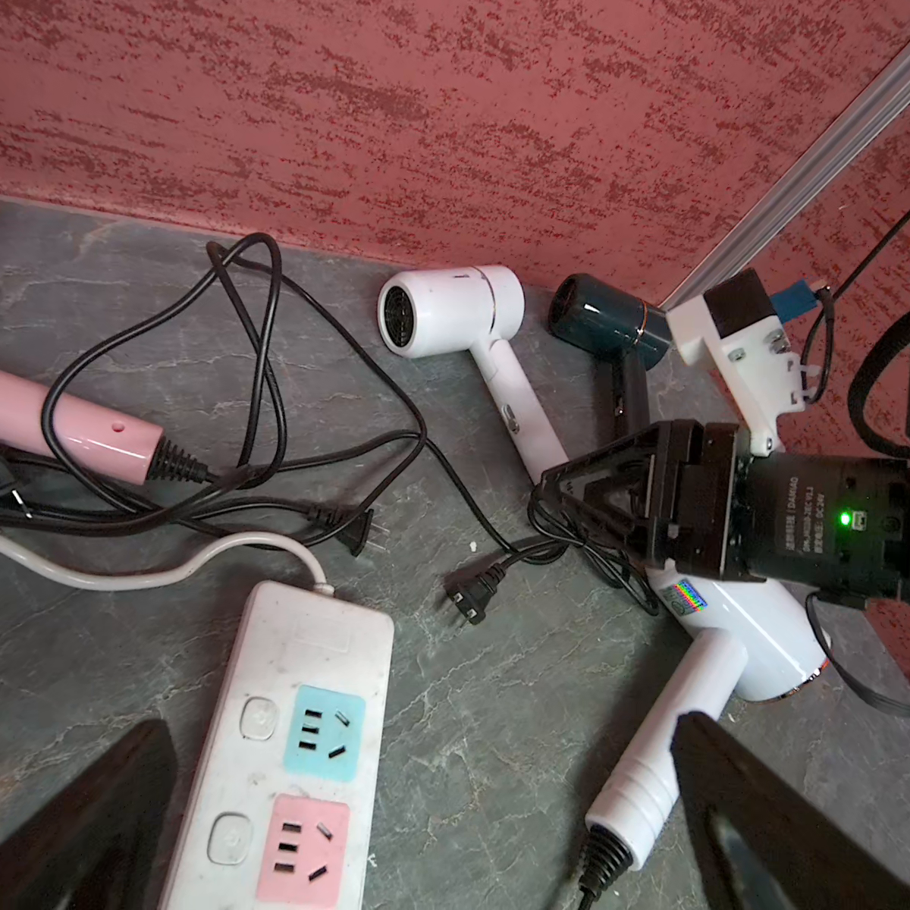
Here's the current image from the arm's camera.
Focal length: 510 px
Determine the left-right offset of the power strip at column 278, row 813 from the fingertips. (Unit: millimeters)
61 mm to the left
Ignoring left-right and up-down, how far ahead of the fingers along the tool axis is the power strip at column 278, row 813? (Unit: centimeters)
7 cm
